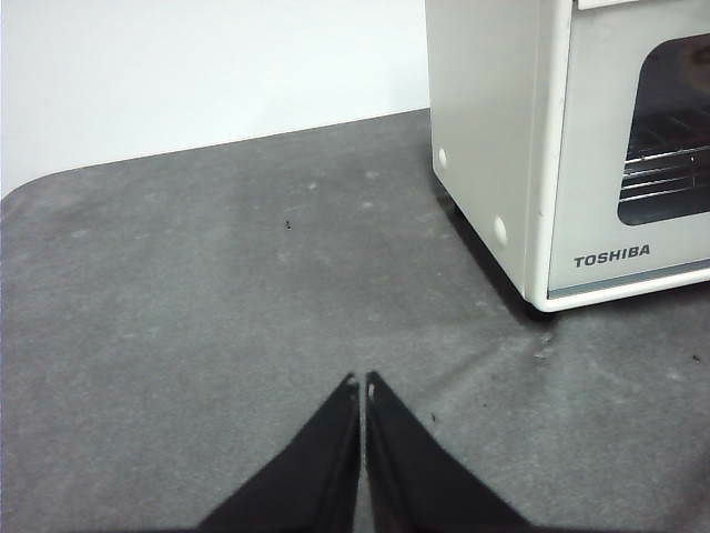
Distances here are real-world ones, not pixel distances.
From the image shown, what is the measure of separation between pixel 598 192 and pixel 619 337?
97mm

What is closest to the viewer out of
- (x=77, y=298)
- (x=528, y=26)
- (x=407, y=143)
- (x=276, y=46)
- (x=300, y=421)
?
(x=528, y=26)

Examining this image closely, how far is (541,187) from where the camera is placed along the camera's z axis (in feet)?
0.78

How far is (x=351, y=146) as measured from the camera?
0.62 metres

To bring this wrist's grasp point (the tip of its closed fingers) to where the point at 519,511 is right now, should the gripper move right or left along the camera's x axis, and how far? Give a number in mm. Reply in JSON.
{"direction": "right", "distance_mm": 66}

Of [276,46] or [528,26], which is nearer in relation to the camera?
[528,26]

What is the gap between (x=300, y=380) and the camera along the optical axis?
11.66 inches

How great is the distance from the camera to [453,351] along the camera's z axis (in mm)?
300

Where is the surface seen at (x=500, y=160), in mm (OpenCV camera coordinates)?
(76, -59, 278)

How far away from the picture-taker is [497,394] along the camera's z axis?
26.8cm

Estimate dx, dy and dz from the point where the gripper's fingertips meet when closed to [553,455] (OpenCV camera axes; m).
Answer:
(0.088, 0.060, 0.101)

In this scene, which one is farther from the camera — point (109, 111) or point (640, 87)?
point (109, 111)

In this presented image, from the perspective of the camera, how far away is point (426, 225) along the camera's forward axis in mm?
433

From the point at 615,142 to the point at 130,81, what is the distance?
1.999 ft

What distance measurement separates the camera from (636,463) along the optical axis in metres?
0.23

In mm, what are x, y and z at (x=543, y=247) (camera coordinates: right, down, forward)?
(91, -10, 255)

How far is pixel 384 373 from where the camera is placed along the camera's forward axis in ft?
0.96

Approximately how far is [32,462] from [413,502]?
28.1 cm

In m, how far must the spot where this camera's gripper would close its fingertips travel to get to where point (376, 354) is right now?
0.18

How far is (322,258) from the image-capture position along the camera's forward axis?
1.349ft

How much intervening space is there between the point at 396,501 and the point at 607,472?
0.631 feet

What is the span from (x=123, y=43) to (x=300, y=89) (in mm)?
219

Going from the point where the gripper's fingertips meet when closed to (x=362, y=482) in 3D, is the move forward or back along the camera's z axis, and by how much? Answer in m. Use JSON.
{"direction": "forward", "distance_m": 0.097}

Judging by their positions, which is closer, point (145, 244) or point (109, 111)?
point (145, 244)

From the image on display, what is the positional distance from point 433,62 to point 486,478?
0.29m

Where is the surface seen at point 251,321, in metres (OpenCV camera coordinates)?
(-0.078, 0.038, 0.350)

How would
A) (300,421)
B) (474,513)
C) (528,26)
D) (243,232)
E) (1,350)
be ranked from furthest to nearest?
(243,232) → (1,350) → (300,421) → (528,26) → (474,513)
